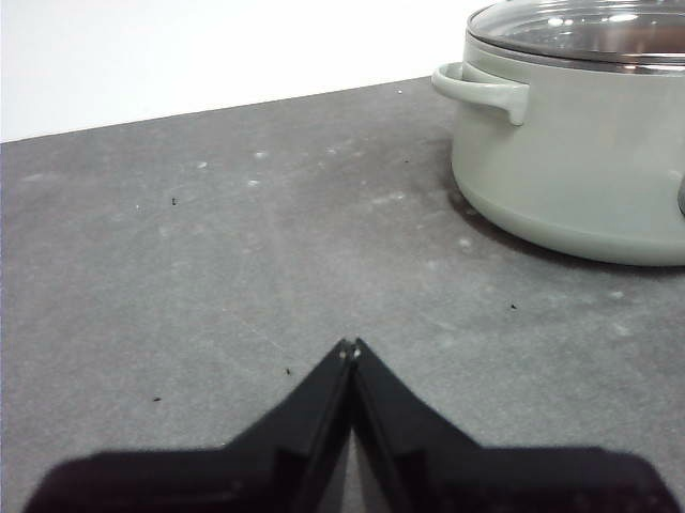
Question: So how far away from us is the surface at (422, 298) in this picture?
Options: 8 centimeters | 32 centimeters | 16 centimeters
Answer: 32 centimeters

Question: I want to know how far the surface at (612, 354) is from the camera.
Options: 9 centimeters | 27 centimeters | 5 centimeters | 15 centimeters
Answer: 27 centimeters

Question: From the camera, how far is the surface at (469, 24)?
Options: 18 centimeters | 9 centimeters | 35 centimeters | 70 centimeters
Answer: 35 centimeters

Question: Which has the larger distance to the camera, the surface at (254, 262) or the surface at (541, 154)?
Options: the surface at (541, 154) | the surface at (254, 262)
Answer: the surface at (254, 262)

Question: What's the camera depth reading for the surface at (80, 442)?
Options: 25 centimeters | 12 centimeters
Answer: 25 centimeters

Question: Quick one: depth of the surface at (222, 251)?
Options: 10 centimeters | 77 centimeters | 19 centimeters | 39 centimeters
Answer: 39 centimeters

